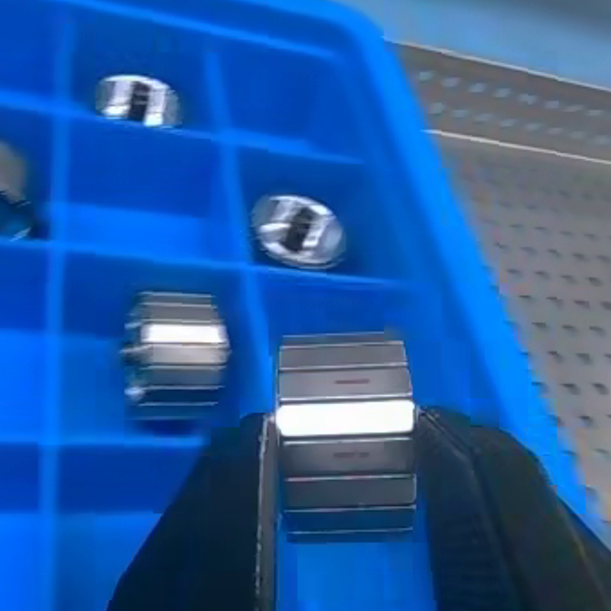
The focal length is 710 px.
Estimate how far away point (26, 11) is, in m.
0.22
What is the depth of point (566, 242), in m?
0.37
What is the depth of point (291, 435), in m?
0.10
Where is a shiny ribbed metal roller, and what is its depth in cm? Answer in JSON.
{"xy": [346, 410], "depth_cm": 10.1}
